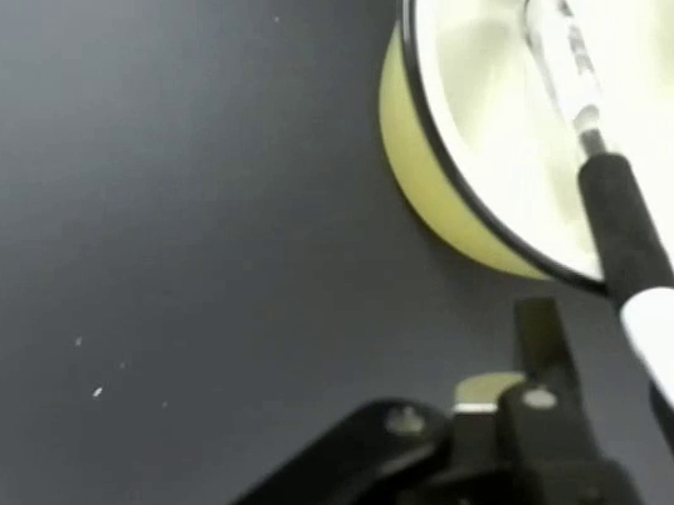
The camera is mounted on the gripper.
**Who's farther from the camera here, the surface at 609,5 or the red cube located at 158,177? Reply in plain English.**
I can't spot any red cube.

